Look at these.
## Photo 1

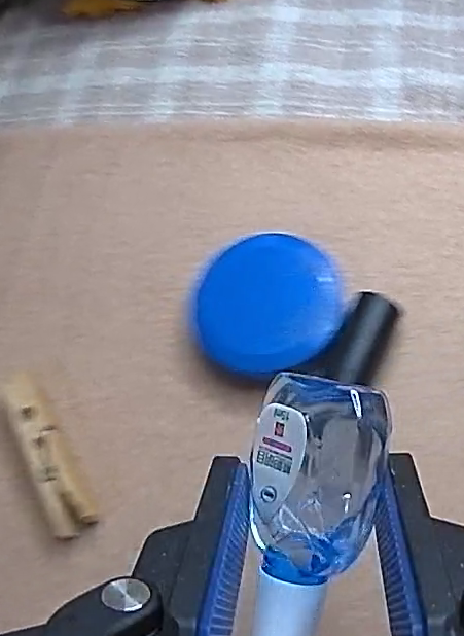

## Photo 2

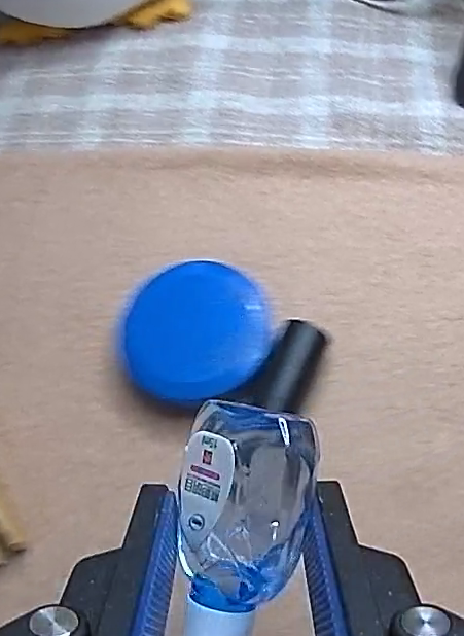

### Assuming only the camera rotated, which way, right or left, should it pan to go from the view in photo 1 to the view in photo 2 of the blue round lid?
right

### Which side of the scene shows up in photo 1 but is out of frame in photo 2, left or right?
left

